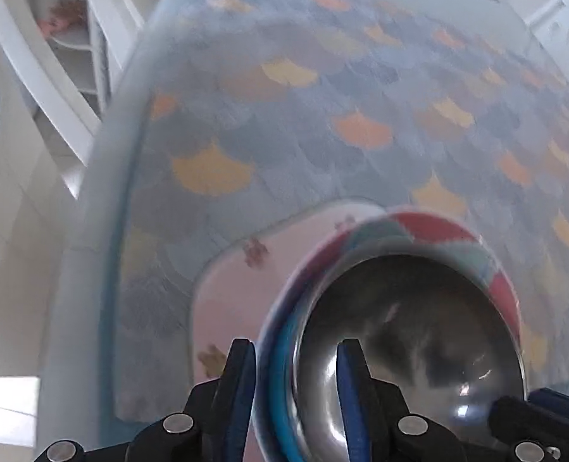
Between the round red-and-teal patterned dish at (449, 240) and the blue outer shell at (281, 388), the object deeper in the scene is the round red-and-teal patterned dish.
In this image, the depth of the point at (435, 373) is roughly 16.1 cm.
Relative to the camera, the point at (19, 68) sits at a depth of 27.0 cm.
